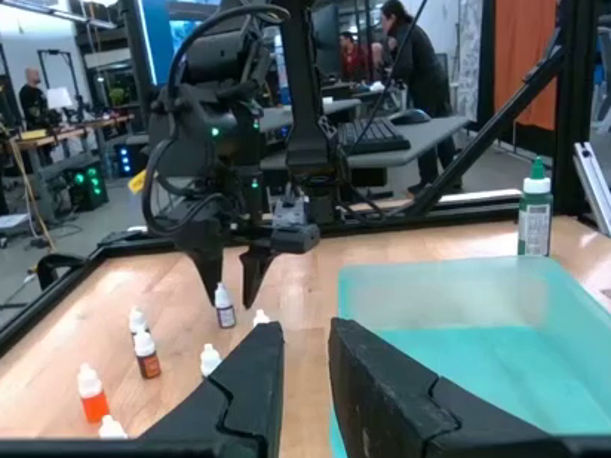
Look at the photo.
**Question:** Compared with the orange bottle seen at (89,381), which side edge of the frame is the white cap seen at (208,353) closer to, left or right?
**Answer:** right

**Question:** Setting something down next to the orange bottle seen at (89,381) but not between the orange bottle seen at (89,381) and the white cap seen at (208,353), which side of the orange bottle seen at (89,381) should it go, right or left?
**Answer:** left

